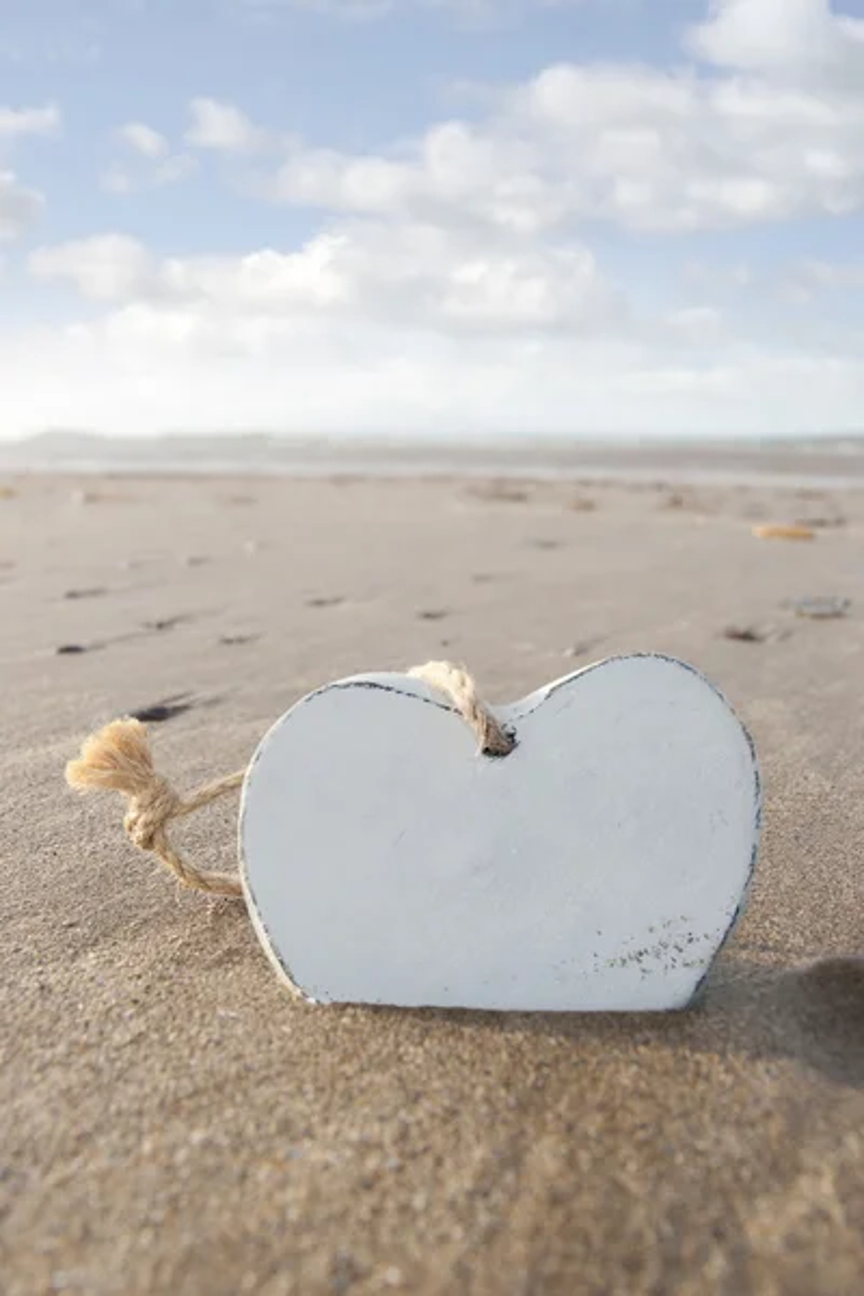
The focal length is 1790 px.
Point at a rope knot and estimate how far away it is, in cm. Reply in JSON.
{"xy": [152, 813], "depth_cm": 35.8}
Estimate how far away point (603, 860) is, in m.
0.339
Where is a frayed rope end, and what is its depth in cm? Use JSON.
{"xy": [115, 761], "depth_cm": 35.5}
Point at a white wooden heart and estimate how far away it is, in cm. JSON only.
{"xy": [504, 841], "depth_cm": 33.8}
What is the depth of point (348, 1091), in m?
0.316
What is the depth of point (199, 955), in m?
0.366
